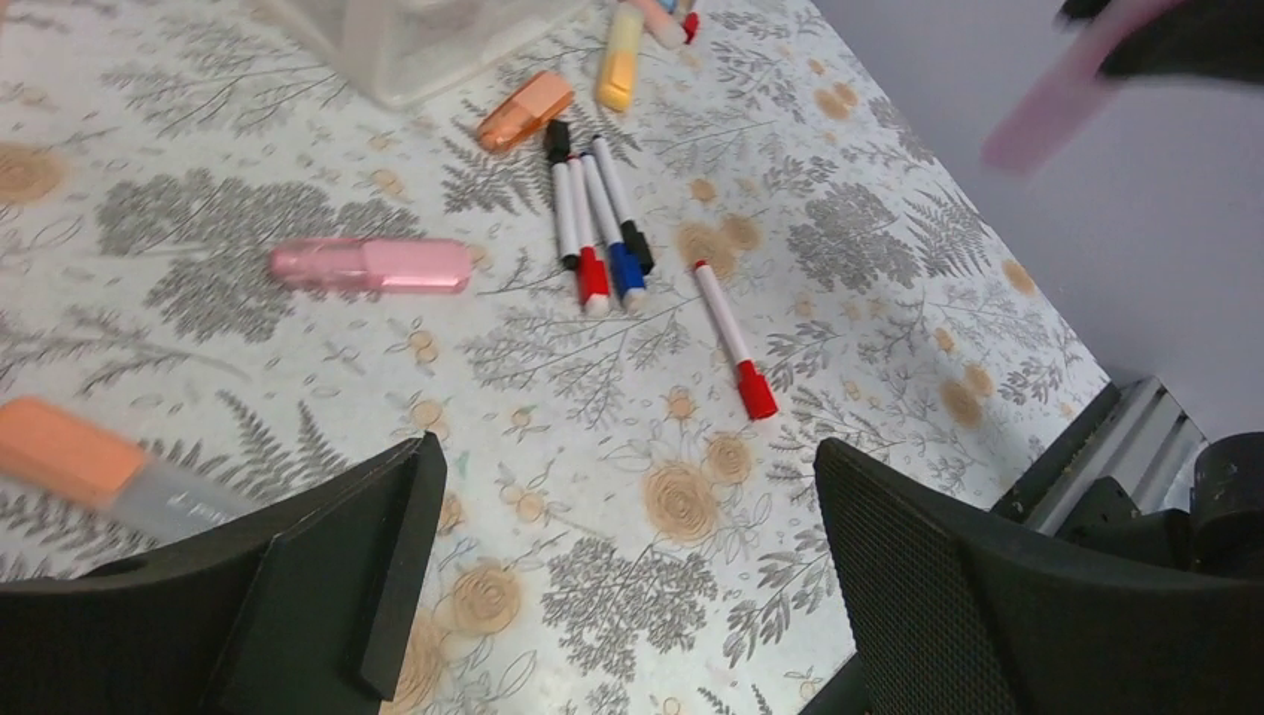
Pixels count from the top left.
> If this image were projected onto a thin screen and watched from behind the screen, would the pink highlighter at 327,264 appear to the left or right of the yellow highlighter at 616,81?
right
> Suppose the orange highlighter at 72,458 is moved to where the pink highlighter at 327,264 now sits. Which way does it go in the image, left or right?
right
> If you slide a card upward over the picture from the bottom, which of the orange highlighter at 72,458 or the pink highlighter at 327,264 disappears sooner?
the orange highlighter
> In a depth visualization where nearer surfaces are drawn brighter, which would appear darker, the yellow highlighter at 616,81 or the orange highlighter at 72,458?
the yellow highlighter
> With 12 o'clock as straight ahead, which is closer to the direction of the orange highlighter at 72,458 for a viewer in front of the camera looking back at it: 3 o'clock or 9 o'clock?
3 o'clock
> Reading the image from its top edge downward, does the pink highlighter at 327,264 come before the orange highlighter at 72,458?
yes
